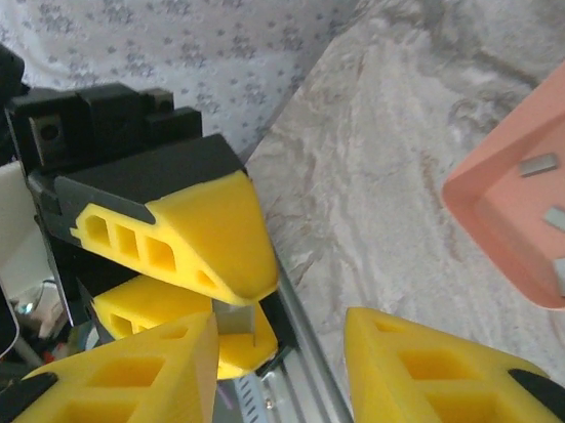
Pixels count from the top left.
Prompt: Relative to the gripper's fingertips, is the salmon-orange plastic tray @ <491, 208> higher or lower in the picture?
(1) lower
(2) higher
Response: 2

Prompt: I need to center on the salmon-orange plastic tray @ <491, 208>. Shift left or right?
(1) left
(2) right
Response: 2

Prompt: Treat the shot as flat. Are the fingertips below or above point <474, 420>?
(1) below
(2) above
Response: 2

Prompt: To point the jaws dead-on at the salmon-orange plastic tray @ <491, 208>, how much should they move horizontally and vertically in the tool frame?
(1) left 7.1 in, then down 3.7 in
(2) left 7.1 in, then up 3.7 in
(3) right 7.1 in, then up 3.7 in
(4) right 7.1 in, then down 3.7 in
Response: 4

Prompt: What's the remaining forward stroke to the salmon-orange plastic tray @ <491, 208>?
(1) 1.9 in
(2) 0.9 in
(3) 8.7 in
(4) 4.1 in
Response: 3

